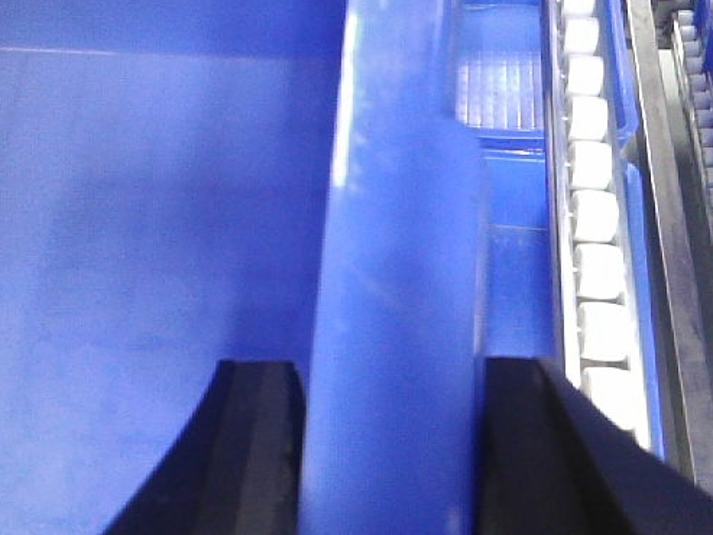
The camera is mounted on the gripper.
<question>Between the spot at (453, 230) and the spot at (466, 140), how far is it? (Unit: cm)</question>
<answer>1.4</answer>
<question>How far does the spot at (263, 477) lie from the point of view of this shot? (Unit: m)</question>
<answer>0.088</answer>
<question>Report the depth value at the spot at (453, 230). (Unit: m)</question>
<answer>0.096</answer>
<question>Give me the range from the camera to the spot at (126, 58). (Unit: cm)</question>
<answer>30.7</answer>
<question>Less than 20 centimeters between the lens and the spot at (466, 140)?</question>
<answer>yes</answer>
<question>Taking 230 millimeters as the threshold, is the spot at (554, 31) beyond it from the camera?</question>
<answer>yes</answer>
